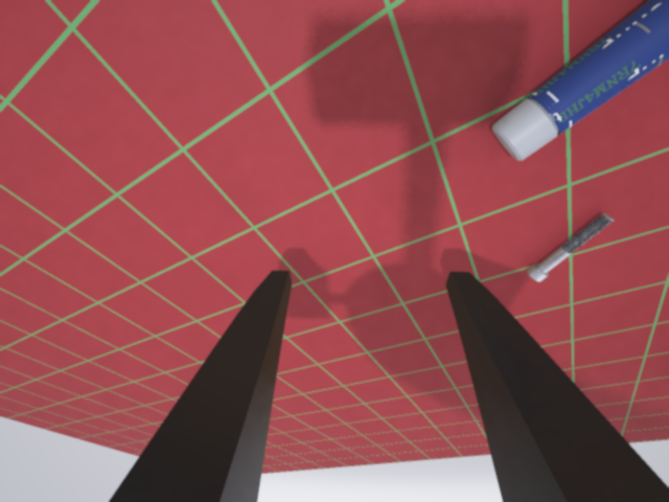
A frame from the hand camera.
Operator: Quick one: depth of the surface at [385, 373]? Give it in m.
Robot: 0.265
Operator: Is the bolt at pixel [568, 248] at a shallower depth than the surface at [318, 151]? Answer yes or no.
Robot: no
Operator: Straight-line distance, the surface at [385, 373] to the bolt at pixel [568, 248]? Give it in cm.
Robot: 18.2
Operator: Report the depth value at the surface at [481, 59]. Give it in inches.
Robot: 4.0
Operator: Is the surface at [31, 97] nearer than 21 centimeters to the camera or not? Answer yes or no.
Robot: yes
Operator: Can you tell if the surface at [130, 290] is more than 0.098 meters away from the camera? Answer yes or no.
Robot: yes
